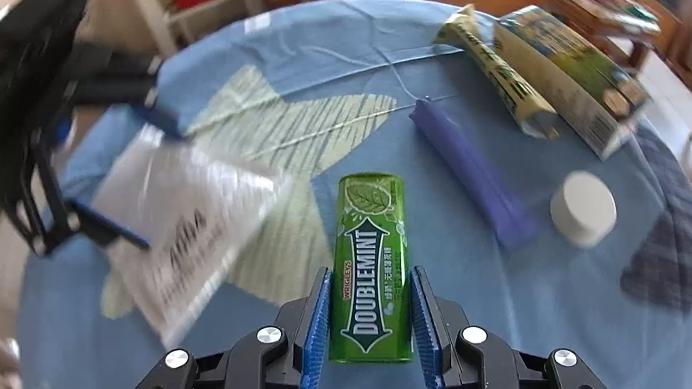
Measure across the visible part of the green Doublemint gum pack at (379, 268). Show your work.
Real size ≈ 2.8 cm
Endpoints: (333, 268), (408, 268)
Size in the image = 408 − 333 = 75 px
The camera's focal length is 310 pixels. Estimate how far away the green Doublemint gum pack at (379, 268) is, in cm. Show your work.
Distance = focal length × real size ÷ size in the image = 310 × 2.8 ÷ 75 = 11.6 cm
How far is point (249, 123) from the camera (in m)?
0.19
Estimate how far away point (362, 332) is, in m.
0.10
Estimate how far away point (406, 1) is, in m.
0.27
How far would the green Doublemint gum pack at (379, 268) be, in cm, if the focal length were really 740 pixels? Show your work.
Distance = focal length × real size ÷ size in the image = 740 × 2.8 ÷ 75 = 27.6 cm
